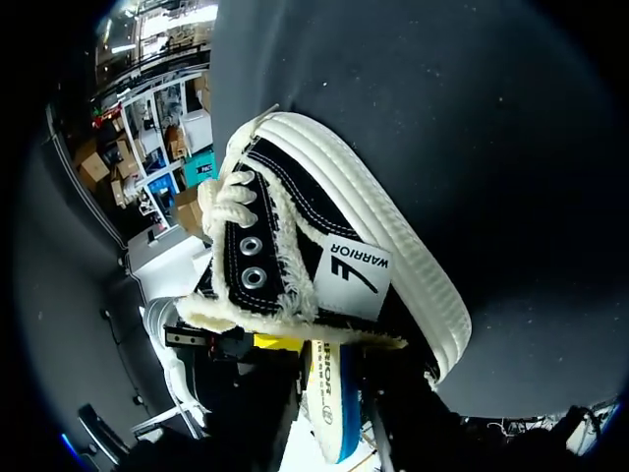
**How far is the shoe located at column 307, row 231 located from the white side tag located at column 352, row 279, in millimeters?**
~33 millimeters

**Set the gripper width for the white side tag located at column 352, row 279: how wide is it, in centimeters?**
~3.2 centimeters

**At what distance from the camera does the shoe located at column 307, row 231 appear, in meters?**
~0.102 meters

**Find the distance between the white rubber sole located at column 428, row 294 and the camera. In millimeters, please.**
~90 millimeters

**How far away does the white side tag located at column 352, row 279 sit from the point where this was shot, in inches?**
~3.5 inches

